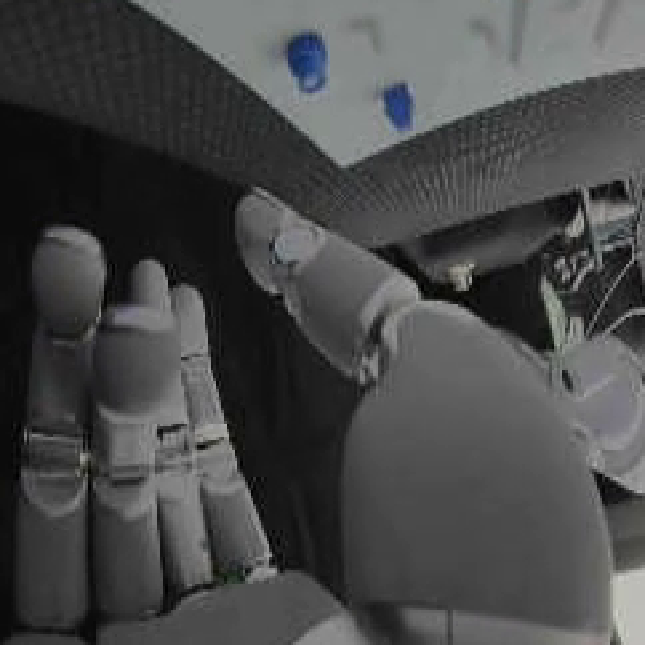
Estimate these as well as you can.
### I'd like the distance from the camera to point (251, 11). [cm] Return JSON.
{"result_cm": 15.1}

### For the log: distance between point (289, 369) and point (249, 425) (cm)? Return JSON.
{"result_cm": 28.1}

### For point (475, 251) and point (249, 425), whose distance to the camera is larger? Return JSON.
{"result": "point (475, 251)"}

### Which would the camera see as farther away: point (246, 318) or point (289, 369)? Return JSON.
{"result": "point (289, 369)"}

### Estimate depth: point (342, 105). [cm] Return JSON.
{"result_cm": 24.8}

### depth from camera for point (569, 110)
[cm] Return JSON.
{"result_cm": 29.9}

